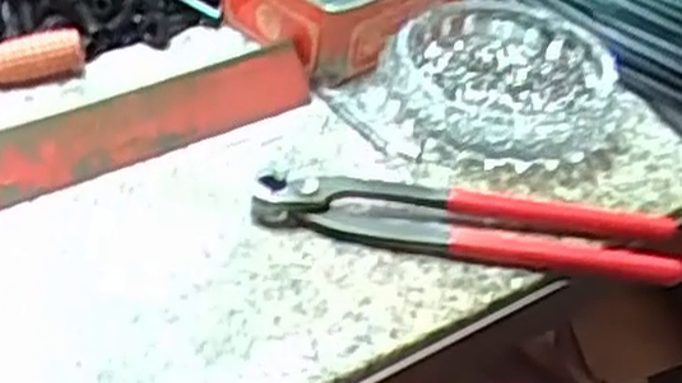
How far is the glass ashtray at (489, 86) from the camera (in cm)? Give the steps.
Opposite edges: (323, 90), (620, 121)
True size ≈ 15.8 cm
Size in the image = √((620 − 323)² + (121 − 90)²) = 299 px
Focal length ≈ 960 px
Depth = focal length × true size ÷ size in the image = 960 × 15.8 ÷ 299 = 50.7 cm
